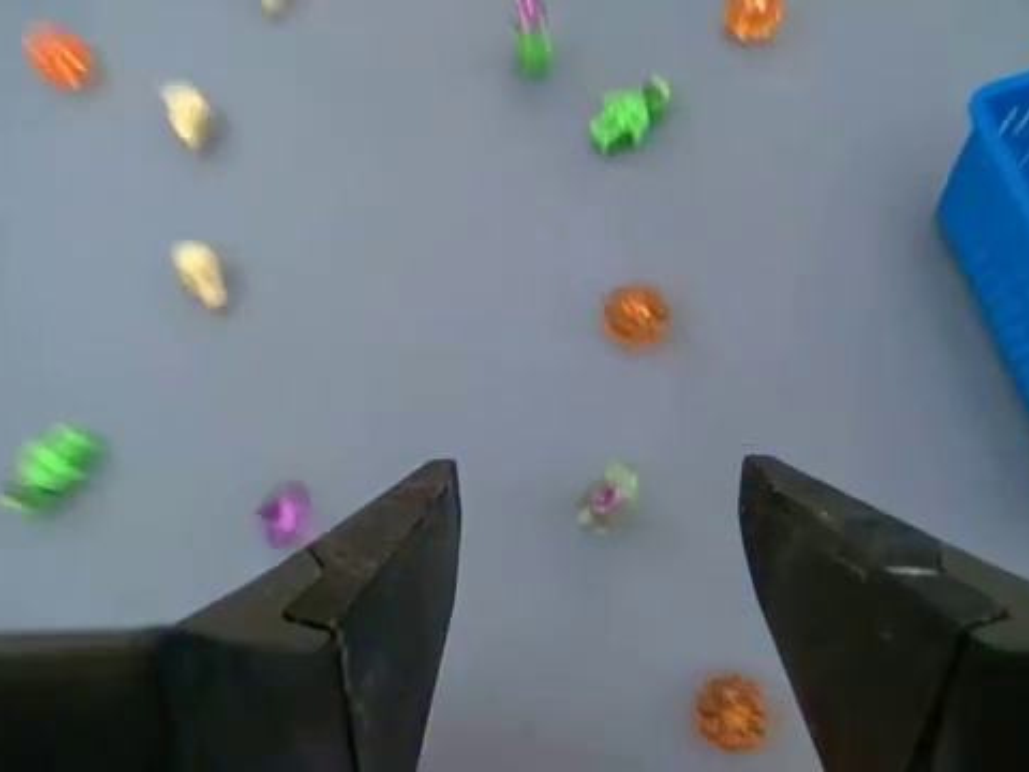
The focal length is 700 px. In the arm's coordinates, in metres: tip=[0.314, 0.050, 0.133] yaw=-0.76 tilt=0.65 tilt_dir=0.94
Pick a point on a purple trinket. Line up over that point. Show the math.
Purple trinket: pixel (286, 515)
Spot straight below the gripper: (602, 551)
Error right in the image ~ -0.112 m
Error up in the image ~ 0.012 m
Image right, in the arm's axes = (cos(yaw), sin(yaw)) = (cos(-0.76), sin(-0.76)) = (0.725, -0.689)
Image up, in the arm's axes = (-sin(yaw), cos(yaw)) = (0.689, 0.725)
Move = error right * image right + error up * image up = -0.112 * (0.725, -0.689) + 0.012 * (0.689, 0.725) = (-0.073, 0.086) m
Target = tip + move = (0.314, 0.050) + (-0.073, 0.086) = (0.241, 0.136) m
Distance to move = sqrt((-0.073)**2 + 0.086**2) = 0.113 m
Lined up already (within 0.02 m)? 0.113 >= 0.02, so no
